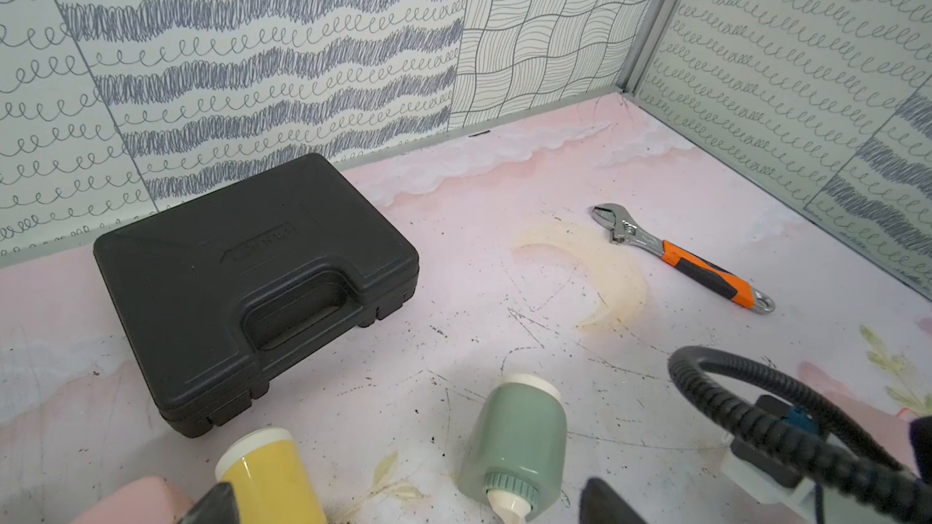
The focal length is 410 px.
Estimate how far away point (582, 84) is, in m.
0.726
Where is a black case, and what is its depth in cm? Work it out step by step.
Pixel: (256, 289)
Edges: (130, 344), (401, 233)
Size in the image = √((401 - 130)² + (344 - 233)²) = 293 px
Real size ≈ 22.8 cm
Distance = focal length × real size / size in the image = 410 × 22.8 / 293 = 31.9 cm
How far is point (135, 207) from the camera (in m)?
0.478
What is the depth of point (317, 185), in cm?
41.8
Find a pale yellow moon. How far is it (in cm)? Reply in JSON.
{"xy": [628, 280], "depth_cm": 45.4}
